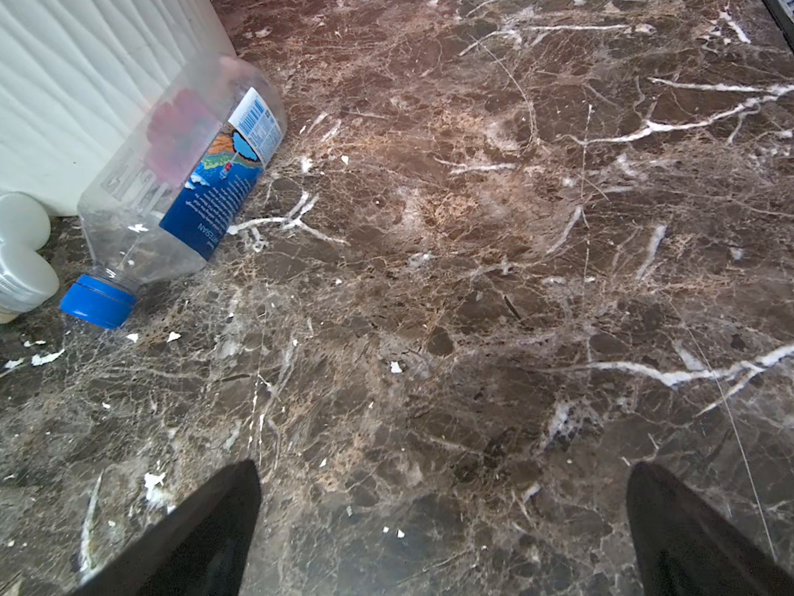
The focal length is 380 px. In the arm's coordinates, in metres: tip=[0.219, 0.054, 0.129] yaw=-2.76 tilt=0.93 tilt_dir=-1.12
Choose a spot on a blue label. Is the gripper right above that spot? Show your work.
Blue label: at (219, 185)
Going straight down, the gripper lands at: (458, 478)
Offset right in the image ≈ -0.148 m
Offset up in the image ≈ 0.161 m
Image right, in the arm's axes = (cos(yaw), sin(yaw)) = (cos(-2.76), sin(-2.76)) = (-0.928, -0.372)
Image up, in the arm's axes = (-sin(yaw), cos(yaw)) = (0.372, -0.928)
Move = offset right × image right + offset up × image up = -0.148 × (-0.928, -0.372) + 0.161 × (0.372, -0.928) = (0.197, -0.094) m
New position = tip + move = (0.219, 0.054) + (0.197, -0.094) = (0.416, -0.040) m
Distance to move = √(0.197² + (-0.094)²) = 0.218 m
Lined up (within 0.02 m)? 0.218 ≥ 0.02, so no
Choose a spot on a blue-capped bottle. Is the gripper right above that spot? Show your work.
Blue-capped bottle: at (158, 206)
Going straight down, the gripper lands at: (458, 478)
Offset right in the image ≈ -0.166 m
Offset up in the image ≈ 0.134 m
Image right, in the arm's axes = (cos(yaw), sin(yaw)) = (cos(-2.76), sin(-2.76)) = (-0.928, -0.372)
Image up, in the arm's axes = (-sin(yaw), cos(yaw)) = (0.372, -0.928)
Move = offset right × image right + offset up × image up = -0.166 × (-0.928, -0.372) + 0.134 × (0.372, -0.928) = (0.204, -0.063) m
New position = tip + move = (0.219, 0.054) + (0.204, -0.063) = (0.423, -0.009) m
Distance to move = √(0.204² + (-0.063)²) = 0.214 m
Lined up (within 0.02 m)? 0.214 ≥ 0.02, so no
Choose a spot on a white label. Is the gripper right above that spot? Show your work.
White label: at (253, 120)
Going straight down, the gripper lands at: (458, 478)
Offset right in the image ≈ -0.130 m
Offset up in the image ≈ 0.204 m
Image right, in the arm's axes = (cos(yaw), sin(yaw)) = (cos(-2.76), sin(-2.76)) = (-0.928, -0.372)
Image up, in the arm's axes = (-sin(yaw), cos(yaw)) = (0.372, -0.928)
Move = offset right × image right + offset up × image up = -0.130 × (-0.928, -0.372) + 0.204 × (0.372, -0.928) = (0.197, -0.141) m
New position = tip + move = (0.219, 0.054) + (0.197, -0.141) = (0.416, -0.087) m
Distance to move = √(0.197² + (-0.141)²) = 0.242 m
Lined up (within 0.02 m)? 0.242 ≥ 0.02, so no
